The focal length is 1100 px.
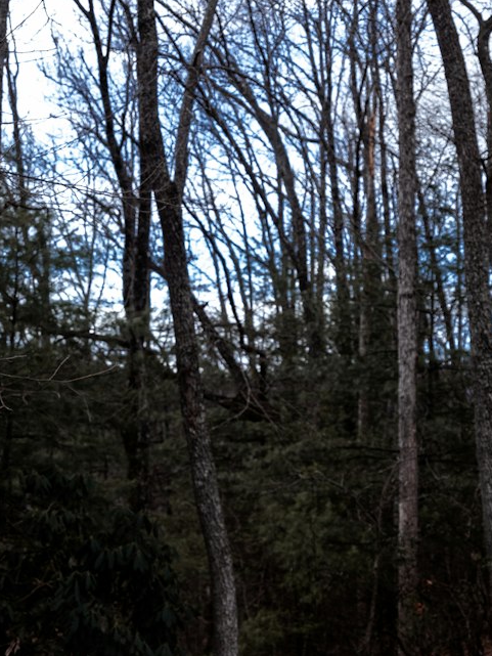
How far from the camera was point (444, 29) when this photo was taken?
9.91m

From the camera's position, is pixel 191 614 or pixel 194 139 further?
pixel 194 139

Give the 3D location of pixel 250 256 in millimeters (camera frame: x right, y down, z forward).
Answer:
(69, -1471, 23416)

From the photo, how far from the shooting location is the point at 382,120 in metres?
23.2

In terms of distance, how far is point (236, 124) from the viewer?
23.9 m

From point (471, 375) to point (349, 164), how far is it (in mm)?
12275

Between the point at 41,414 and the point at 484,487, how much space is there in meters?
4.08

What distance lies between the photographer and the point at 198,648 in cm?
1543

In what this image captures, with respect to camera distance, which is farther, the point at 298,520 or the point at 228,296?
the point at 228,296

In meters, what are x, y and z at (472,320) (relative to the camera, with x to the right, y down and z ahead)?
(2.01, -0.05, 10.10)

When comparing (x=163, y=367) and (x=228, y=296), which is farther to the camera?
(x=228, y=296)

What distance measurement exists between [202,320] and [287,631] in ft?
13.1

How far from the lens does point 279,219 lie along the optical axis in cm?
2349

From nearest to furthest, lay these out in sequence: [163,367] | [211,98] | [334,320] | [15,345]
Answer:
[15,345] → [163,367] → [334,320] → [211,98]

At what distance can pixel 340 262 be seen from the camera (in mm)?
15355

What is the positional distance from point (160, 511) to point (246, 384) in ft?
9.55

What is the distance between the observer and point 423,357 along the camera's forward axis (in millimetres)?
13512

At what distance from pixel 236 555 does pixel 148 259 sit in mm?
4175

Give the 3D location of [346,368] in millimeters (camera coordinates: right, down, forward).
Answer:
(1221, 512, 13684)

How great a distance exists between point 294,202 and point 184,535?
10.5 meters

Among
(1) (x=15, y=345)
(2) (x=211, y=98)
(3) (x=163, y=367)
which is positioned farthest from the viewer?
(2) (x=211, y=98)

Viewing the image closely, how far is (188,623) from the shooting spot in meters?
14.4

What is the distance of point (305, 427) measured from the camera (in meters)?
12.9
